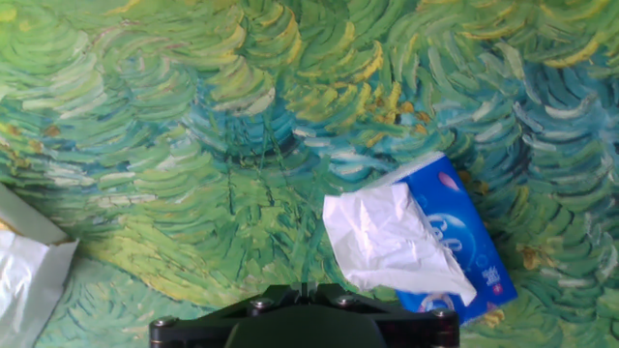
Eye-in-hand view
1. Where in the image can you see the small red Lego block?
no small red Lego block in this image
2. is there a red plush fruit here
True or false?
false
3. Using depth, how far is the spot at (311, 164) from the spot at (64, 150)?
approx. 0.225 m
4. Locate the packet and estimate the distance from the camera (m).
(425, 241), 0.350 m
